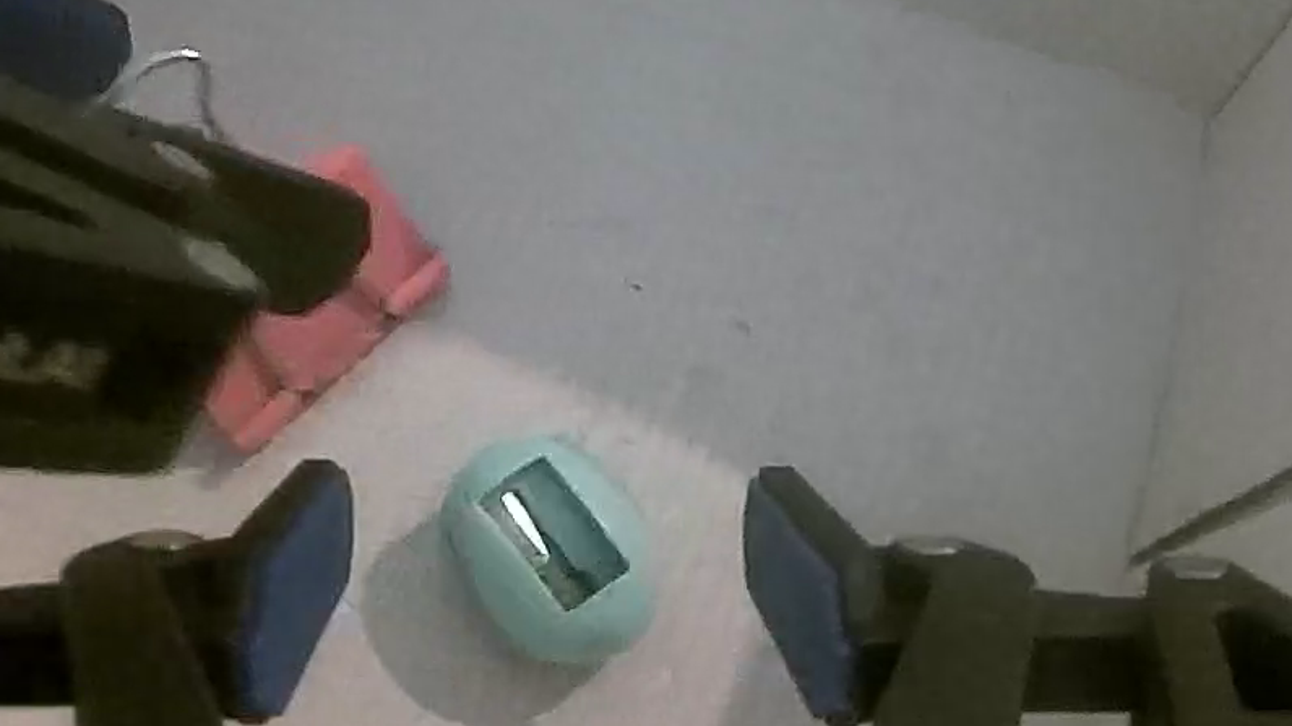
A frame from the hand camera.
What's the actual width across the teal egg-shaped sharpener? Tell me briefly.
Answer: 29 millimetres wide.
i need the depth for the teal egg-shaped sharpener
Tell me briefly.
Answer: Somewhere near 186 millimetres.
